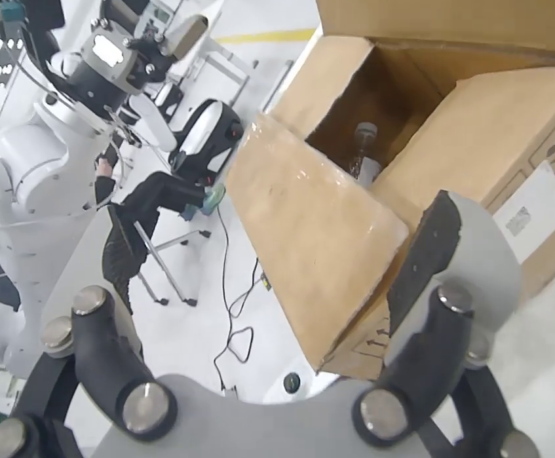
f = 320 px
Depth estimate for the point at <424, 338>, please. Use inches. 2.9 inches.
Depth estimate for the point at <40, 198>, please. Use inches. 12.7 inches.
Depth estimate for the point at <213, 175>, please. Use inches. 91.7 inches.
